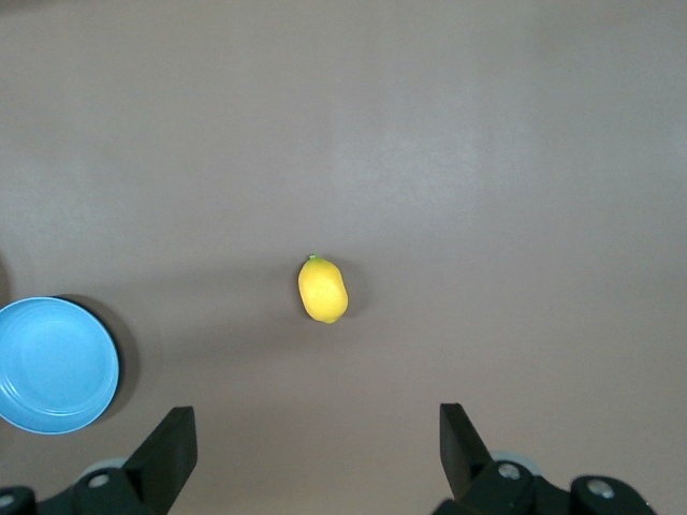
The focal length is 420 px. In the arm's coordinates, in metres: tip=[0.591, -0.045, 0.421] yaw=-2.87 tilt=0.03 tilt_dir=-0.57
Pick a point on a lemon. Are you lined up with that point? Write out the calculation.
Lemon: at (320, 281)
Where the gripper would land: (341, 277)
Offset right in the image: about -0.026 m
Offset up in the image: about -0.003 m
Image right, in the arm's axes = (cos(yaw), sin(yaw)) = (cos(-2.87), sin(-2.87)) = (-0.963, -0.268)
Image up, in the arm's axes = (-sin(yaw), cos(yaw)) = (0.268, -0.963)
Move = offset right * image right + offset up * image up = -0.026 * (-0.963, -0.268) + (-0.003) * (0.268, -0.963) = (0.024, 0.010) m
Goal = tip + move = (0.591, -0.045) + (0.024, 0.010) = (0.615, -0.035) m
Length of the move = sqrt(0.024^2 + 0.010^2) = 0.026 m
Lined up (within 0.02 m)? 0.026 >= 0.02, so no
